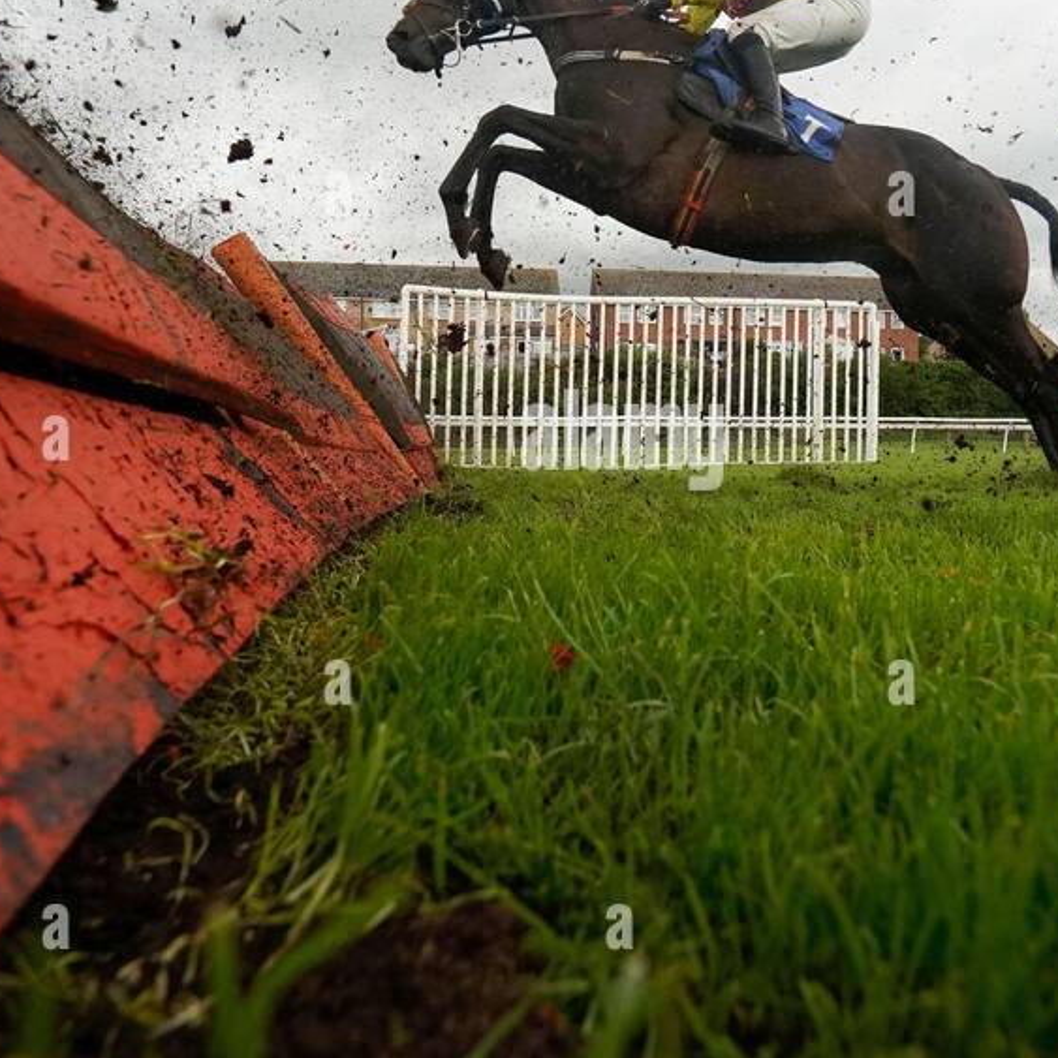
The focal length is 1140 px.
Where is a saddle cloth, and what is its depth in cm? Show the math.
Position in the image: (728, 91)
Edges: (692, 68), (840, 143)
Size in the image = sqrt((840 - 692)^2 + (143 - 68)^2) = 166 px
Physical size ≈ 59.4 cm
Depth = focal length * physical size / size in the image = 1140 * 59.4 / 166 = 407.9 cm
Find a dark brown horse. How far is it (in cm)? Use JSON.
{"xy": [745, 196], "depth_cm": 416.8}
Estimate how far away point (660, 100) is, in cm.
406.8
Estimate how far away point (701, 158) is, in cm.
408.7
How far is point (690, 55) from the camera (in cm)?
406.8
